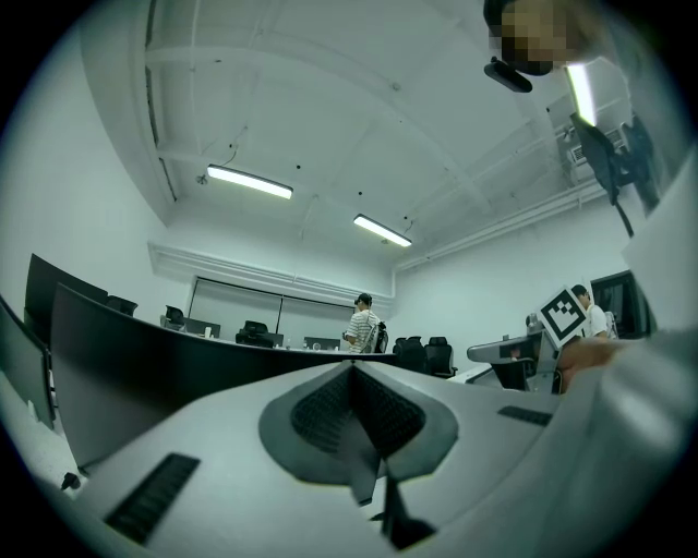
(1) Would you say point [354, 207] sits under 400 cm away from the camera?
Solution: Yes
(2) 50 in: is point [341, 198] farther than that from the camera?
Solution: Yes
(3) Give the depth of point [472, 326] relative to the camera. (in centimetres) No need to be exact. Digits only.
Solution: 246
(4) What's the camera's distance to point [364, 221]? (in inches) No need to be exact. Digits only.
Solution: 95
